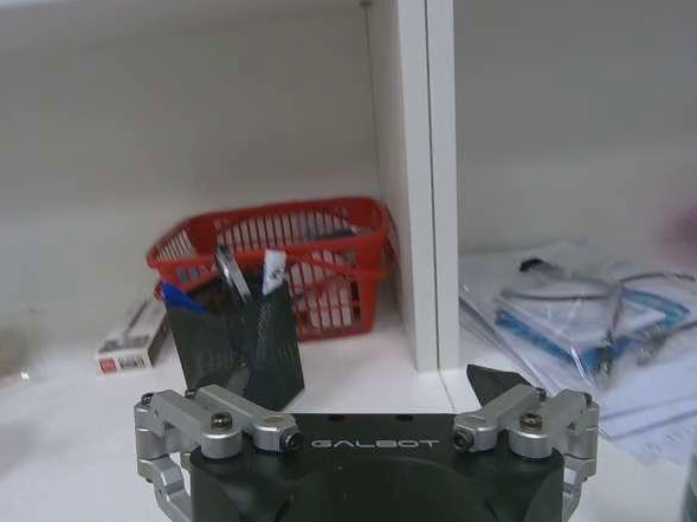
Farther one, the point at (105, 372) or the point at (668, 44)?
point at (668, 44)
From the camera's point of view, is the point at (111, 250) more than 90 centimeters away?
no
Between the point at (668, 44) and the point at (359, 133), what's the distance? Answer in cm. Just the number.
37.6
Guess how far the point at (359, 133) is from the lens. Answer in cm. Just the number.
57.7
Guess how far the point at (572, 65) is from the lens. Answer in cm. Just the number.
55.6
